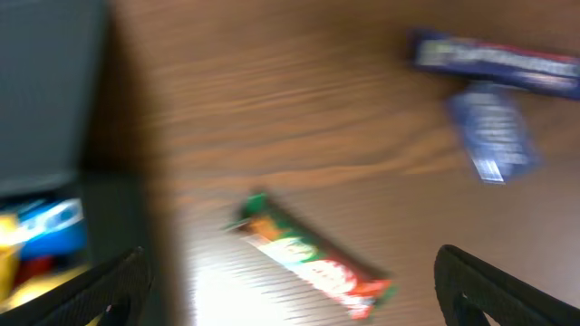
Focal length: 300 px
After rotating the photo 90 degrees clockwise, is the blue packet at [542, 72] higher or lower than the green packet at [351, 282]? lower
Scanning the photo bottom row first and moving up, which gets encountered earlier, the blue packet at [542, 72] or the green packet at [351, 282]? the green packet
To place a cup beside the green packet at [351, 282] on the side away from the blue packet at [542, 72], should it go left or right of the green packet at [351, 282] in the image? left
Scanning upward from the bottom edge of the image, which of the blue packet at [542, 72] or the green packet at [351, 282] do you hit first? the green packet
